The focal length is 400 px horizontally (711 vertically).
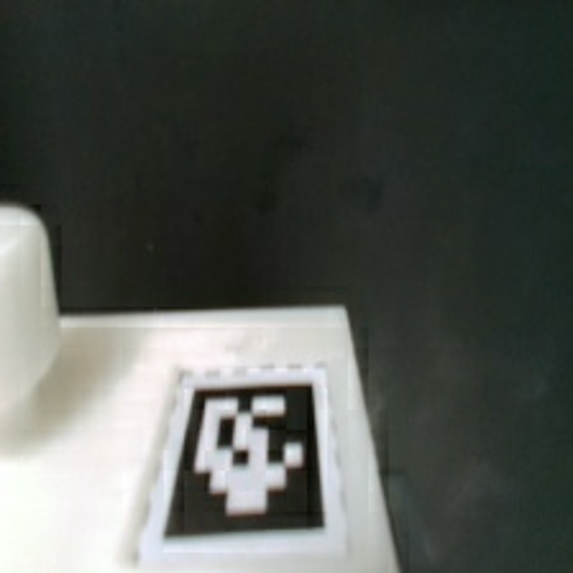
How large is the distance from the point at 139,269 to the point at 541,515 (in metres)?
0.159

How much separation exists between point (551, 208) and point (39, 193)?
17.0cm

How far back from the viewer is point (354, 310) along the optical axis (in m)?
0.142

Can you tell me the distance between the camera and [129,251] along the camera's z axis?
137 millimetres

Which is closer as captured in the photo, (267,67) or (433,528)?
(267,67)

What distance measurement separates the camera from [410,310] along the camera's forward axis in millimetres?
142

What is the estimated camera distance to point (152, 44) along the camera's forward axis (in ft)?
0.414

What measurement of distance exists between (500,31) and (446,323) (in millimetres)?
56

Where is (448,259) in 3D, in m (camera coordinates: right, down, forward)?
(0.054, -0.004, 0.139)

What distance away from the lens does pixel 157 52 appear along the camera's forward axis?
12.7 centimetres

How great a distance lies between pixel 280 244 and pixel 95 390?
2.74 inches

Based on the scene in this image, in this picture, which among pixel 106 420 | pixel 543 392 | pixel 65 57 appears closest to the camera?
pixel 106 420

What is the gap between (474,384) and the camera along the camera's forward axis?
0.147 meters

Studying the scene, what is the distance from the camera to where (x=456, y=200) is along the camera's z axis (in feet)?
0.445

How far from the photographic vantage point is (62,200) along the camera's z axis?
0.134m

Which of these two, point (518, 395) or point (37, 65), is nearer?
point (37, 65)

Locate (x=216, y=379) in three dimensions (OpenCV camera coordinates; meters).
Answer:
(-0.015, 0.011, 0.082)

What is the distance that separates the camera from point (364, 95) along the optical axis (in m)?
0.130

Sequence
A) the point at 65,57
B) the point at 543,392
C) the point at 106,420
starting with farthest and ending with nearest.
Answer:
the point at 543,392 → the point at 65,57 → the point at 106,420

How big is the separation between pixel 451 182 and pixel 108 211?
114mm

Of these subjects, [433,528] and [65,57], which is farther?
[433,528]

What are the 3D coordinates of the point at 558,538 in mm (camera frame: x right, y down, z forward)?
(105, 57, 158)

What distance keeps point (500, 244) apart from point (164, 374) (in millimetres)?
113
